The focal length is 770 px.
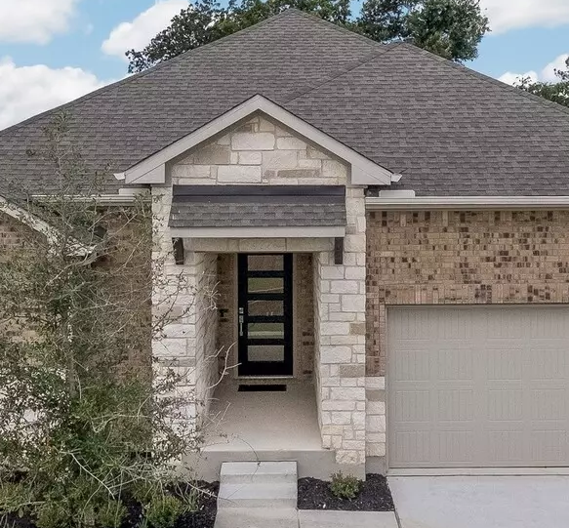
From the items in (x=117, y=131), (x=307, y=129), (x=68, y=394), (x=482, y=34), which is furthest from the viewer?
(x=482, y=34)

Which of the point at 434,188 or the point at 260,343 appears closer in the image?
the point at 434,188

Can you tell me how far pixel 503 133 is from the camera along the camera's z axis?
11.9 metres

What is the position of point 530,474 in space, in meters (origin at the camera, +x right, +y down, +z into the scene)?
(3.30, 2.82, 10.00)

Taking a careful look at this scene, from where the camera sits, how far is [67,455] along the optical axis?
195 inches

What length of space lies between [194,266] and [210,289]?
51.0 inches

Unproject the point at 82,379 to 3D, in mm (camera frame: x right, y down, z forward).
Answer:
(-1299, 745, 4990)

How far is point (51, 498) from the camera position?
5.12 metres

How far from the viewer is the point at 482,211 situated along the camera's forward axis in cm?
1028

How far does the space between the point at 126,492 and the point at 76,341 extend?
4.28 meters

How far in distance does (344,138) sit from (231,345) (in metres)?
4.37

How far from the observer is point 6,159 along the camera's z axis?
11.5m

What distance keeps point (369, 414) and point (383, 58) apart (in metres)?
7.22

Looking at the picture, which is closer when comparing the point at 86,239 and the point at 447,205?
the point at 86,239

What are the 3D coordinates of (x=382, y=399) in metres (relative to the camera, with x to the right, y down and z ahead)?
(1.29, 1.80, 10.08)

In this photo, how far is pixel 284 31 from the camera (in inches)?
631

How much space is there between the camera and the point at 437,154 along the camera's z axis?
444 inches

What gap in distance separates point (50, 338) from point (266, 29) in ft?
40.4

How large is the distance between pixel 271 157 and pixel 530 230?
356 cm

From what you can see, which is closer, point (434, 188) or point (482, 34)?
point (434, 188)

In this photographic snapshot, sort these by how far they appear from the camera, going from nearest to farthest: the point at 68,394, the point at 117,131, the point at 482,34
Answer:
the point at 68,394 < the point at 117,131 < the point at 482,34

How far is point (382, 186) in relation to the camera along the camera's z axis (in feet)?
32.9

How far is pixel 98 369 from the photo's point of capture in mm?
5063
